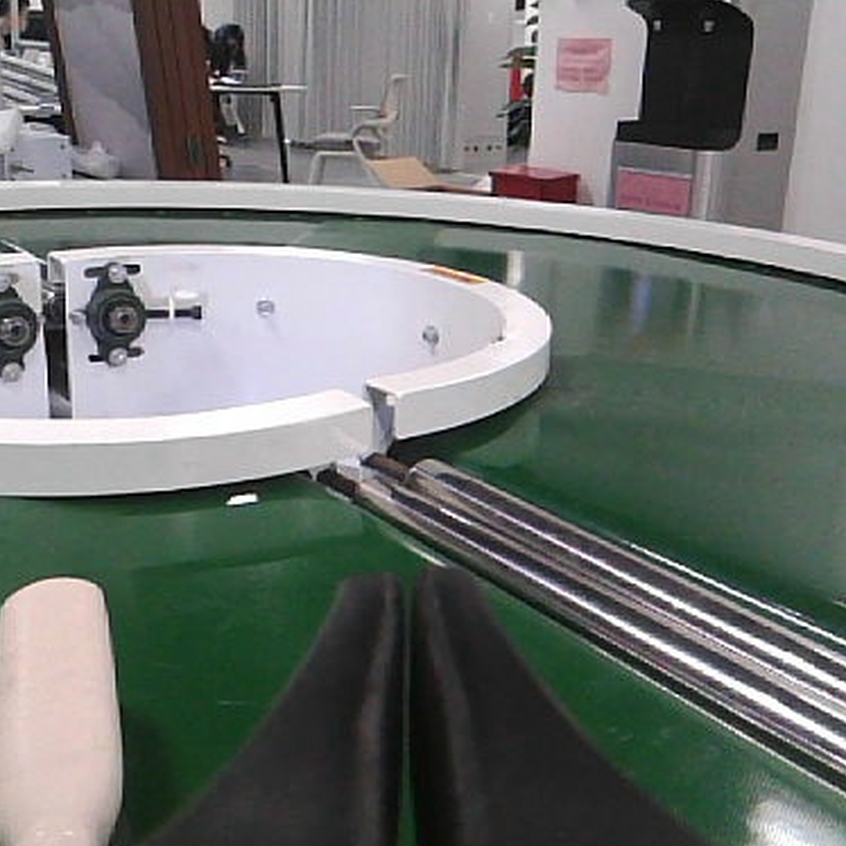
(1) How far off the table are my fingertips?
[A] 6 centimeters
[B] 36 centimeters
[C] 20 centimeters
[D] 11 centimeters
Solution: C
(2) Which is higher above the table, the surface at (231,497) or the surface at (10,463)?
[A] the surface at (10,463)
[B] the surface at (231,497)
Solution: A
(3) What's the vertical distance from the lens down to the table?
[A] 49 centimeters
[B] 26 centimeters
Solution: B
